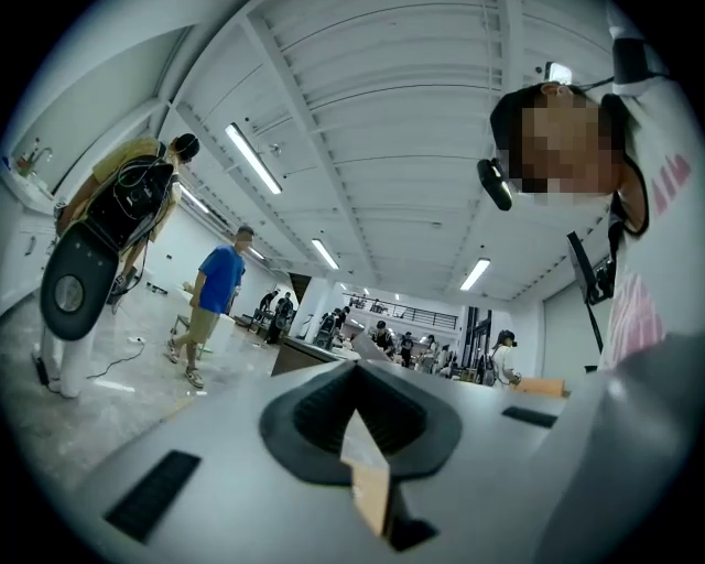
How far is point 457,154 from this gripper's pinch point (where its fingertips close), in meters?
2.062

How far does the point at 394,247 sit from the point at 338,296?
203.3 centimetres

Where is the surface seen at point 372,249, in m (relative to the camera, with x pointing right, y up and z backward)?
(0.434, 0.662, -3.536)

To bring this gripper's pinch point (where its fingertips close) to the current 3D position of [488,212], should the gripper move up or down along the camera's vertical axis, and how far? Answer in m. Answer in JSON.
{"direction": "up", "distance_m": 0.864}

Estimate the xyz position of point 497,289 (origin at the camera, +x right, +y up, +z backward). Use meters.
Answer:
(3.383, -0.220, -3.137)

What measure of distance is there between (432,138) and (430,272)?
9.422 ft

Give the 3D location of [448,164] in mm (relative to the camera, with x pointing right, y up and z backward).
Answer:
(1032, 1242, -1413)

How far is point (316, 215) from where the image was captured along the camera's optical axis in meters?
3.014

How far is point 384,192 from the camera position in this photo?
2.079 meters

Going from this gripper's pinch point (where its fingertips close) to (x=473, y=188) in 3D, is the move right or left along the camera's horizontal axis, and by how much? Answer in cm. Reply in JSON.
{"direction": "right", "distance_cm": 140.4}

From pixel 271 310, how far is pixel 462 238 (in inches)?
194.27

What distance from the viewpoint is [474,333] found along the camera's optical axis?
4165 mm

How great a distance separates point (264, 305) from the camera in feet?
14.620

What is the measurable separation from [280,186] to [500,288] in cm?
482.6

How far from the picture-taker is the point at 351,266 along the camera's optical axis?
14.442 feet

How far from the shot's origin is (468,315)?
168.35 inches

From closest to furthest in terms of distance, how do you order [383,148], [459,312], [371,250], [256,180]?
[383,148], [256,180], [371,250], [459,312]

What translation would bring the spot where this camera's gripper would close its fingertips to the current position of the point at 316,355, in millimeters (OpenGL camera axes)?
(-389, -743, -1516)

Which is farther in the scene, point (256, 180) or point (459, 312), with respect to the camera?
point (459, 312)

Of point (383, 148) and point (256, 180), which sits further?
point (256, 180)

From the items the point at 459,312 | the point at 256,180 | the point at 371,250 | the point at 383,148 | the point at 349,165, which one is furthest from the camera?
the point at 459,312

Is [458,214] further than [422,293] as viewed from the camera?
No

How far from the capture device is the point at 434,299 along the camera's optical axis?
383.7 cm

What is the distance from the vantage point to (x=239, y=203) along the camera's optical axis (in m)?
3.187

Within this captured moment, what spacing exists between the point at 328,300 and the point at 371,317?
1238 mm

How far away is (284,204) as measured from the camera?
2939 mm

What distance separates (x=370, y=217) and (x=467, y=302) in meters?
3.187
